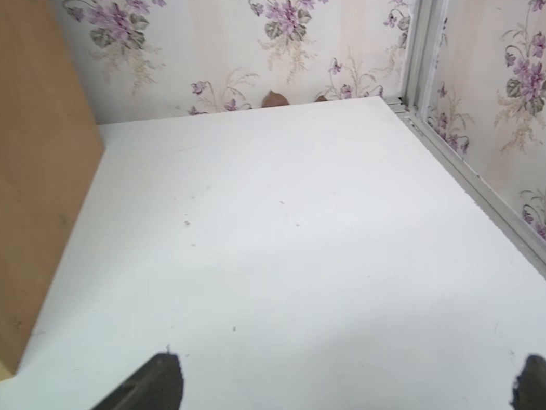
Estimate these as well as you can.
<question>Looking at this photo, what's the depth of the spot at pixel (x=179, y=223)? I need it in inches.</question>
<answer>14.2in</answer>
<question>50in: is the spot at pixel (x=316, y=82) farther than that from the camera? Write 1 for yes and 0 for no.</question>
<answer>0</answer>
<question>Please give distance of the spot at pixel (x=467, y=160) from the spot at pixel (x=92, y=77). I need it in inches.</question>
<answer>21.3in</answer>
